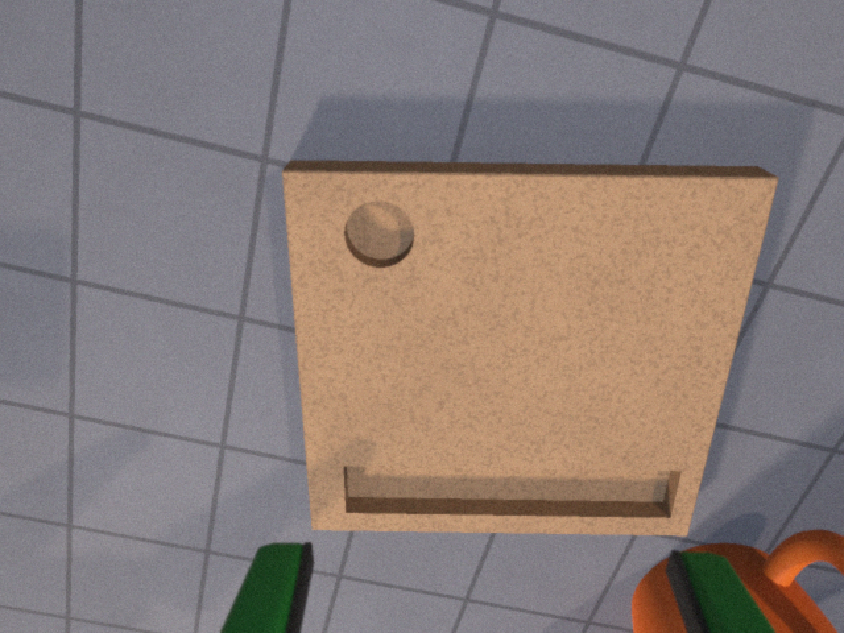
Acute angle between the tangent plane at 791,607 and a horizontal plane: 86°
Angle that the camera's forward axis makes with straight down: 26°
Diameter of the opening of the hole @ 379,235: 2 cm
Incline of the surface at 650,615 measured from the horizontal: 82°
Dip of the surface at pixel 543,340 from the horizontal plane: 0°
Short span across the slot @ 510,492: 2 cm
